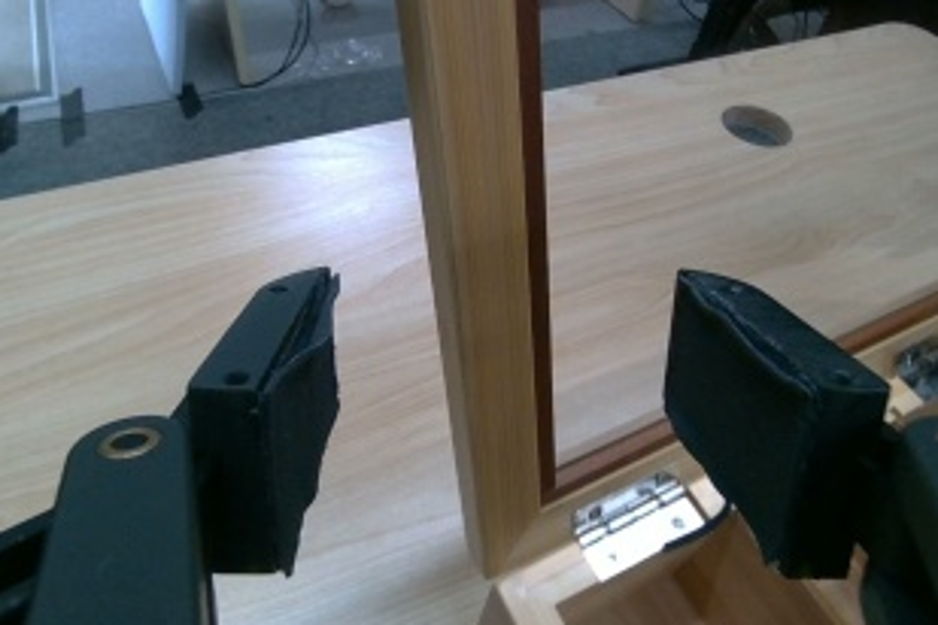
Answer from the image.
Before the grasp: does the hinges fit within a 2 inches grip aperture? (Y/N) Y
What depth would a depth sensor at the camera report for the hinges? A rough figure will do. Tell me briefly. Relative to the camera, the hinges sits at a depth of 8 inches.
